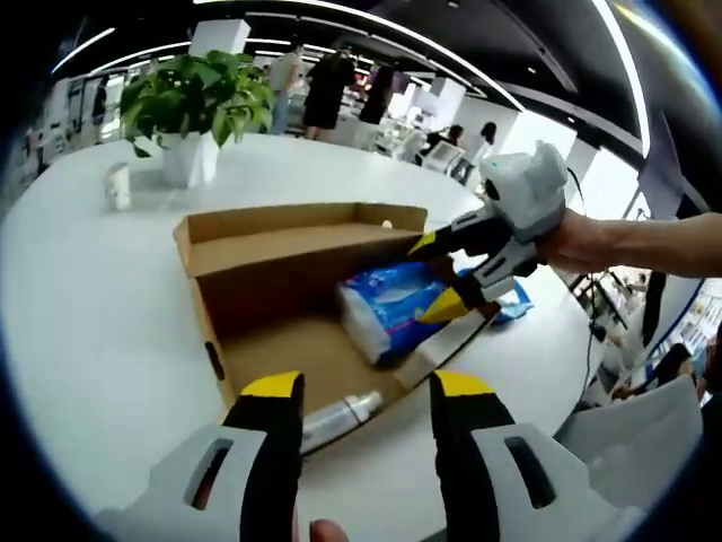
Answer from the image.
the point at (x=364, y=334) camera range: 9.7 inches.
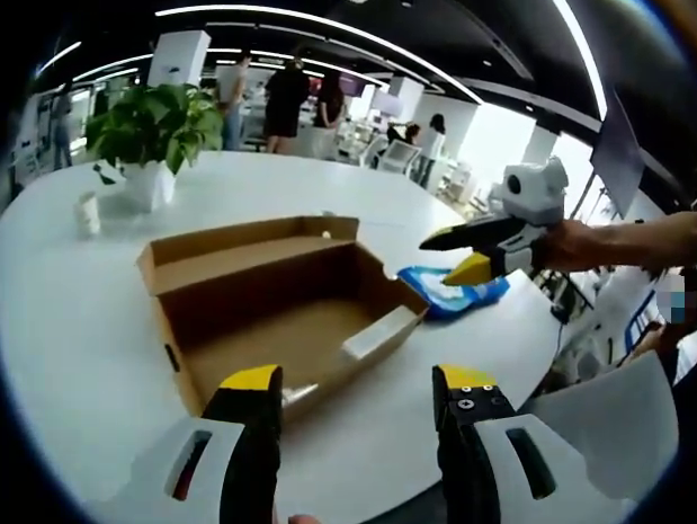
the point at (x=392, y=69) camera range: 186.9 inches.
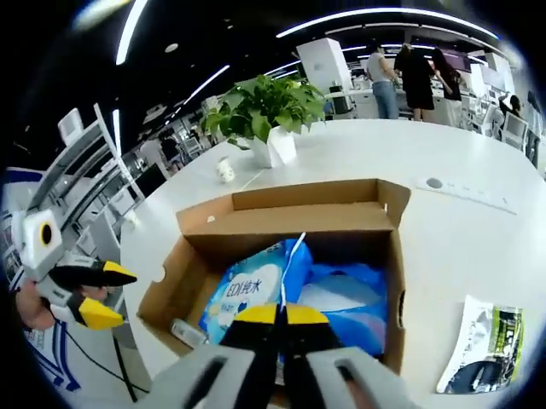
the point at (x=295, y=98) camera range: 15.1 inches.
